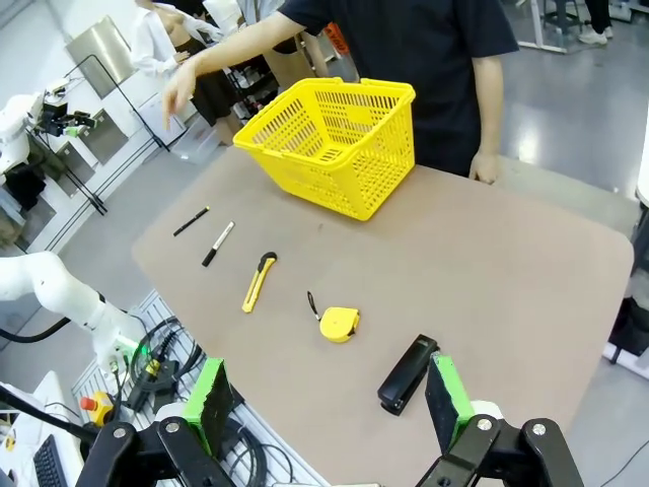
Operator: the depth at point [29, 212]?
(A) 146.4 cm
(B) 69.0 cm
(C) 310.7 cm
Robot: C
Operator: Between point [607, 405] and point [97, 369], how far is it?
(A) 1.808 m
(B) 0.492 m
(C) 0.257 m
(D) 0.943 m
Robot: A
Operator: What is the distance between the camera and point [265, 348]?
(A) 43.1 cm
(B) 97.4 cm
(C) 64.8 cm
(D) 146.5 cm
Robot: C
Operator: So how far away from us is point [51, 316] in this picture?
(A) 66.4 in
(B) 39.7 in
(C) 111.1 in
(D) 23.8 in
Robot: C
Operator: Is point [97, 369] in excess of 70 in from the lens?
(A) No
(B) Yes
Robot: A
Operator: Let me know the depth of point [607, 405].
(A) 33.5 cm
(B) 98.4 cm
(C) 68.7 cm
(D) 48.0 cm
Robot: B
